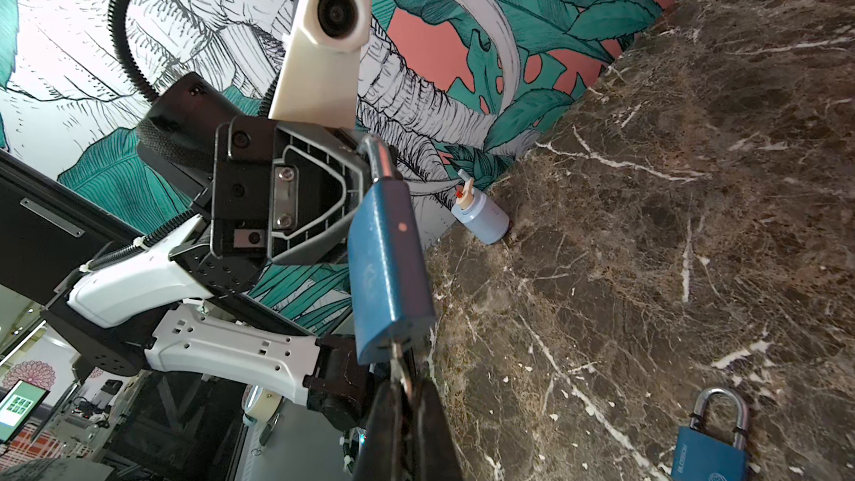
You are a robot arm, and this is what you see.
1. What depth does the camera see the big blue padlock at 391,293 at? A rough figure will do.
around 4 inches
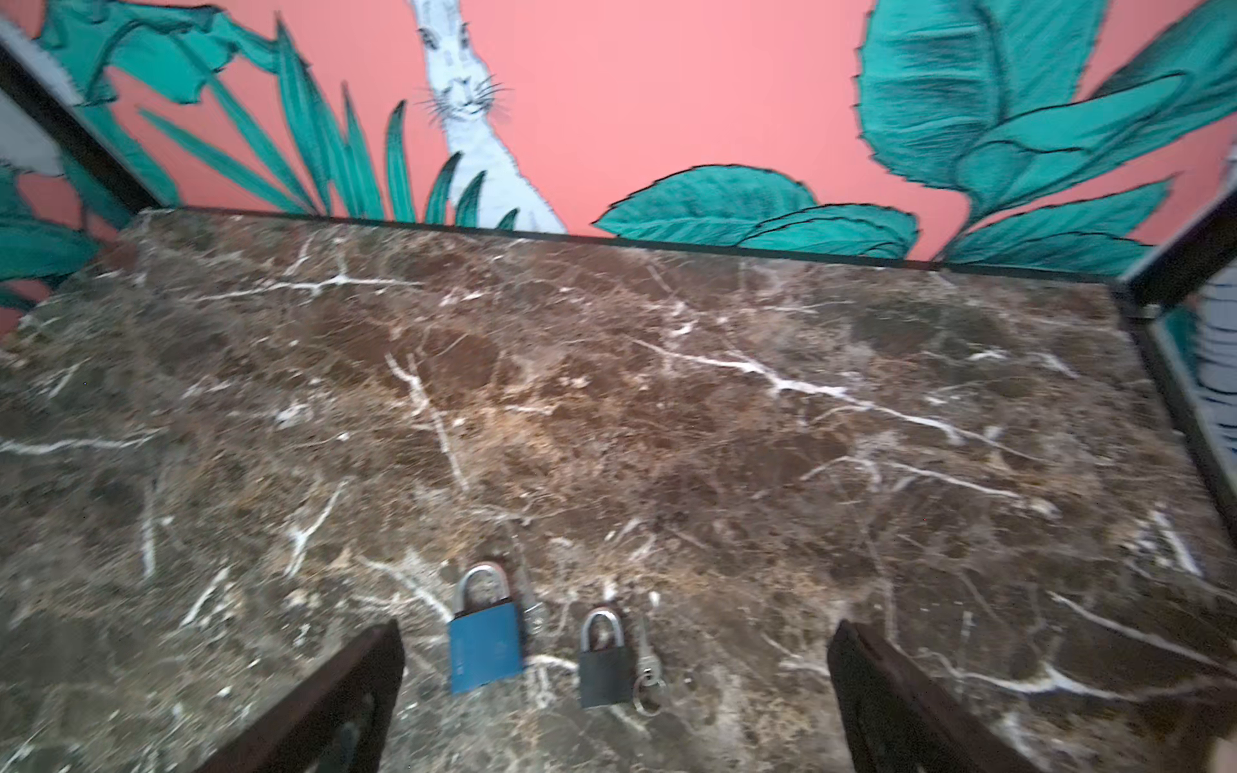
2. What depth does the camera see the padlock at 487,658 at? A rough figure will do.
around 10 inches
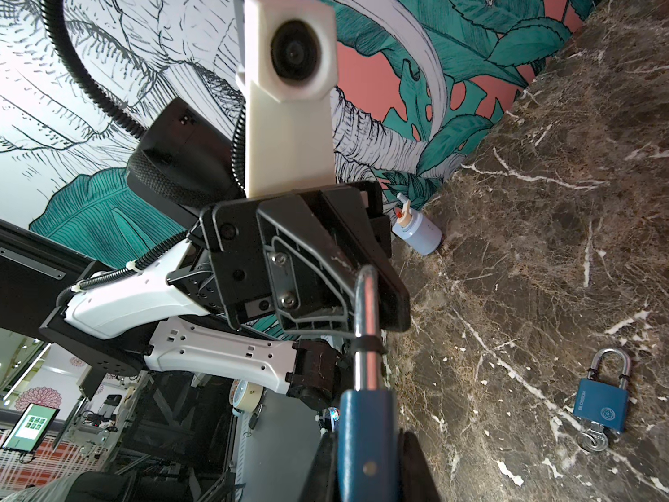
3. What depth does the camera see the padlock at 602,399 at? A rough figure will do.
around 11 inches
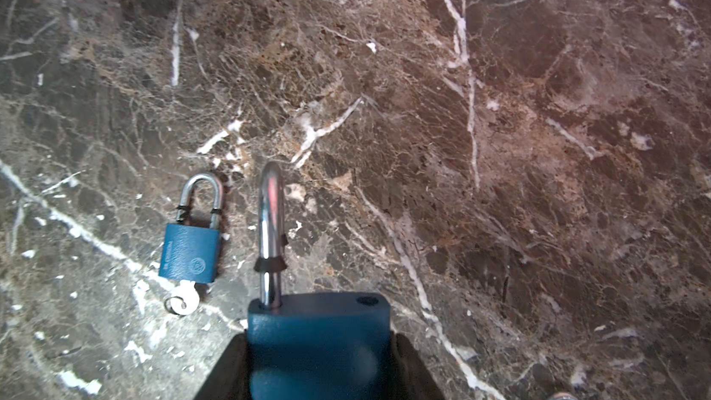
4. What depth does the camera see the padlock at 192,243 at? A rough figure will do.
around 8 inches
